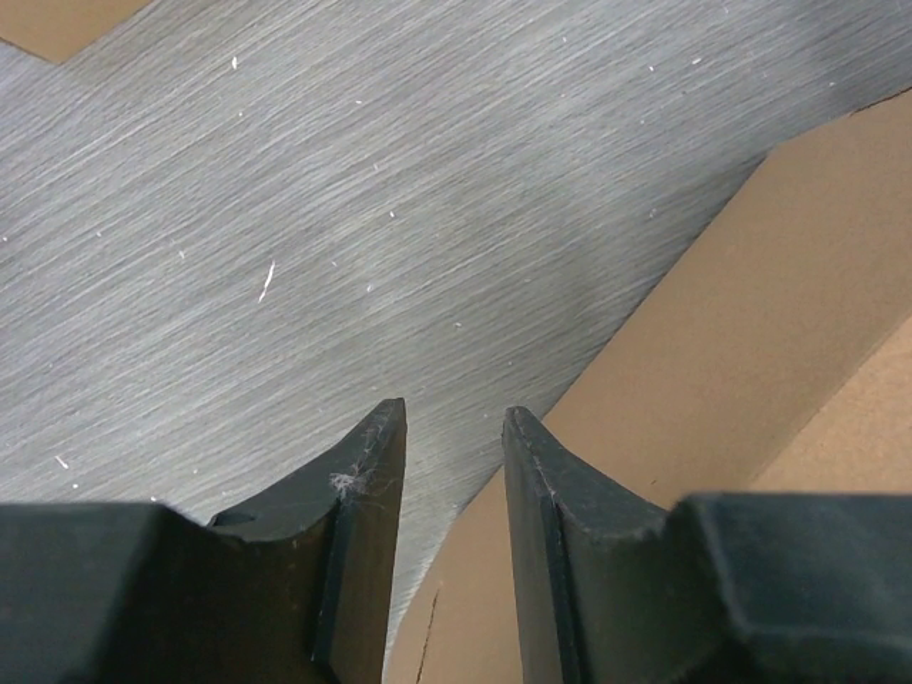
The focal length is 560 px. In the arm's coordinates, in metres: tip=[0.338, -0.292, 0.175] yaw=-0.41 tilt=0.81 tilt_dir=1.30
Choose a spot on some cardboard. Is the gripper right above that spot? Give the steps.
Cardboard: pixel (52, 29)
Spot straight below the gripper: (491, 351)
Gap right in the image ≈ -0.238 m
Gap up in the image ≈ 0.170 m
Image right, in the arm's axes = (cos(yaw), sin(yaw)) = (cos(-0.41), sin(-0.41)) = (0.917, -0.399)
Image up, in the arm's axes = (-sin(yaw), cos(yaw)) = (0.399, 0.917)
Move = gap right × image right + gap up × image up = -0.238 × (0.917, -0.399) + 0.170 × (0.399, 0.917) = (-0.150, 0.251) m
Goal = tip + move = (0.338, -0.292) + (-0.150, 0.251) = (0.188, -0.041) m
Distance to move = √((-0.150)² + 0.251²) = 0.292 m
Lined up (within 0.02 m)? 0.292 ≥ 0.02, so no
